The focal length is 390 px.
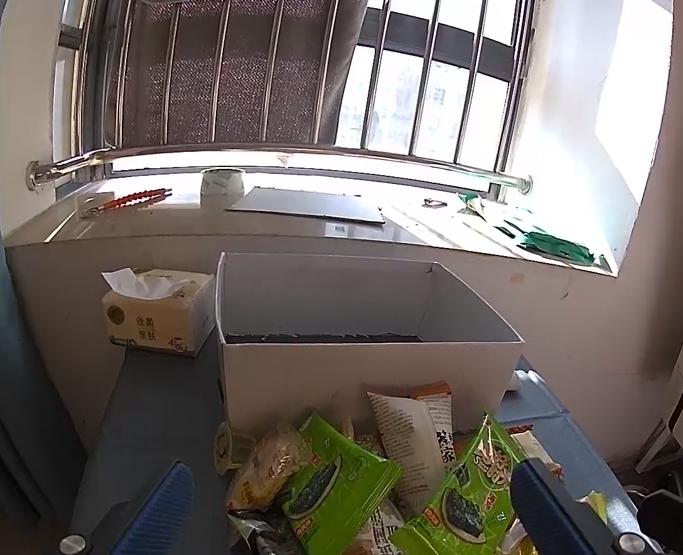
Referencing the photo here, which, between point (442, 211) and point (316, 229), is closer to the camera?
point (316, 229)

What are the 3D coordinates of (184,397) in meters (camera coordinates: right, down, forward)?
(-0.175, 0.125, 0.385)

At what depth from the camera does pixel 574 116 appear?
0.804m

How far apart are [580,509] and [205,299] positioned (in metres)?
0.473

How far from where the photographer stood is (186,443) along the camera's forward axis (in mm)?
326

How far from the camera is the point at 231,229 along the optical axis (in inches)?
22.12

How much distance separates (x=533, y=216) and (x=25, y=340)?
1127 mm

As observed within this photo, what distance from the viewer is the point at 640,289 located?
27.37 inches

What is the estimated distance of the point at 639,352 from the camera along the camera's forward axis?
30.83 inches

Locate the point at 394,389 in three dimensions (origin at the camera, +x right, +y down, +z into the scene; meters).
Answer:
(0.048, 0.101, 0.338)

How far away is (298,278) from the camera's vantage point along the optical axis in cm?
49.3

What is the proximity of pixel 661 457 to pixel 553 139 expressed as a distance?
4.150 ft

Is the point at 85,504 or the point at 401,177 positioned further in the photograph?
the point at 401,177

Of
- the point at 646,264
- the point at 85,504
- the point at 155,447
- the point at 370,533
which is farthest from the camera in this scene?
the point at 646,264

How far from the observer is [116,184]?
87.8 centimetres

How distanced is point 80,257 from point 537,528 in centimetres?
63.5

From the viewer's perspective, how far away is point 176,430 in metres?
0.340
